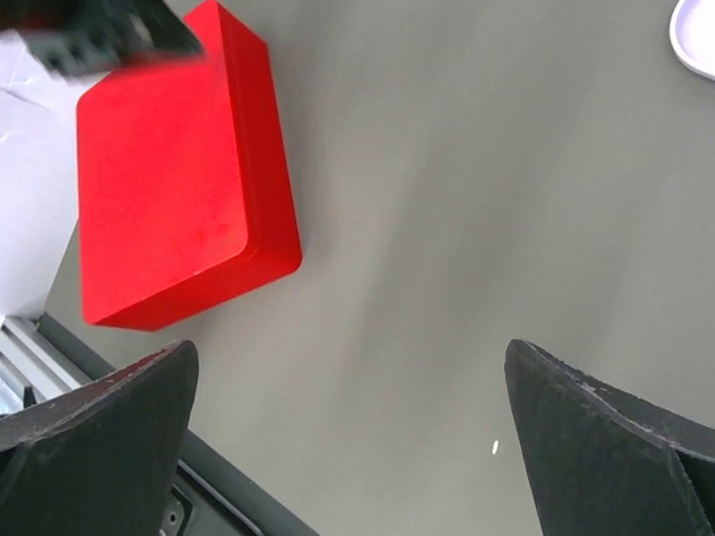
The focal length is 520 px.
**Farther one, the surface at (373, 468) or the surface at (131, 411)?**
the surface at (373, 468)

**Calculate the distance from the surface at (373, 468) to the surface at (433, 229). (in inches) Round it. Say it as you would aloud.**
seven inches

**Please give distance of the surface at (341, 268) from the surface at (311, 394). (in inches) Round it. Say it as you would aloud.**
four inches

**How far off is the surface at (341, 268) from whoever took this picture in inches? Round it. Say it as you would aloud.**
sixteen inches

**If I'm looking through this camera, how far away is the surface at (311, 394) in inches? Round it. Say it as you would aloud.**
sixteen inches

